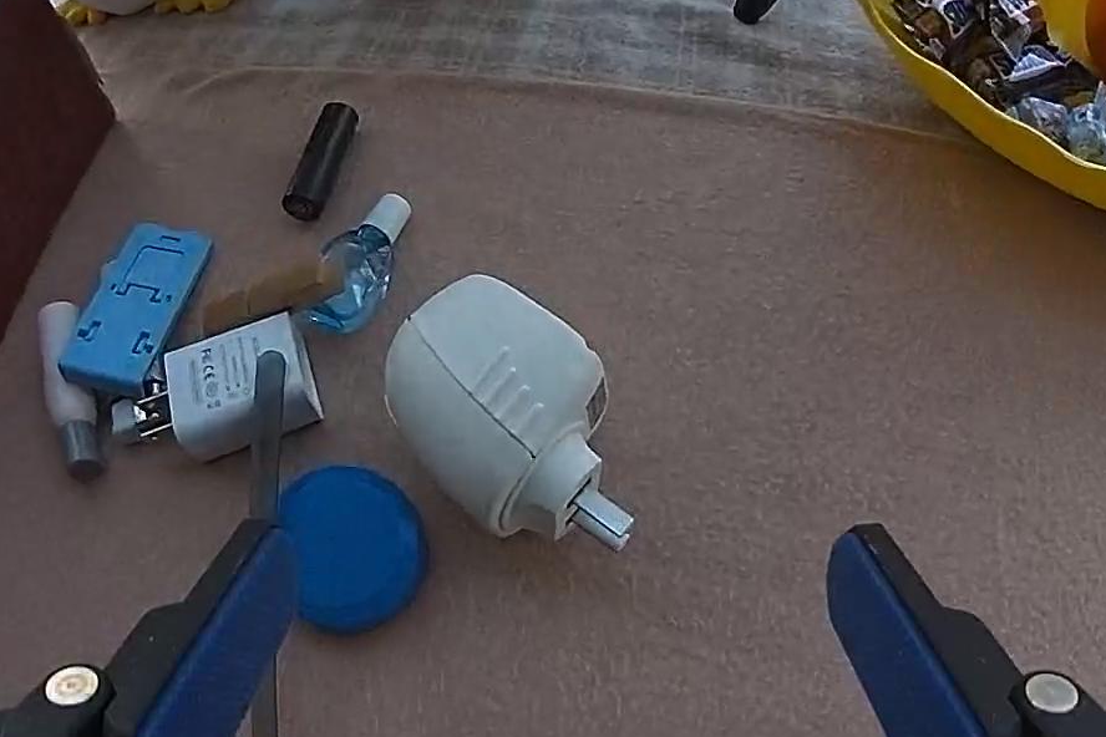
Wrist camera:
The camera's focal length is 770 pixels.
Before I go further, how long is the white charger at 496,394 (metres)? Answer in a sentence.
Measured end to end, the white charger at 496,394 is approximately 0.081 m.
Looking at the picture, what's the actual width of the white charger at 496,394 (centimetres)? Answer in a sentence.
Side to side, the width of the white charger at 496,394 is about 5.2 cm.
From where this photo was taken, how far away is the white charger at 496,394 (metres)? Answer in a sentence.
In camera coordinates, the white charger at 496,394 has a depth of 0.187 m.
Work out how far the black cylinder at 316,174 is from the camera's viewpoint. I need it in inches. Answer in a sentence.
In camera coordinates, the black cylinder at 316,174 has a depth of 11.2 in.
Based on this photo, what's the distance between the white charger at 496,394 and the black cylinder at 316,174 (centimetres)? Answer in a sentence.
Measured in 3D, the distance from the white charger at 496,394 to the black cylinder at 316,174 is 14.6 cm.
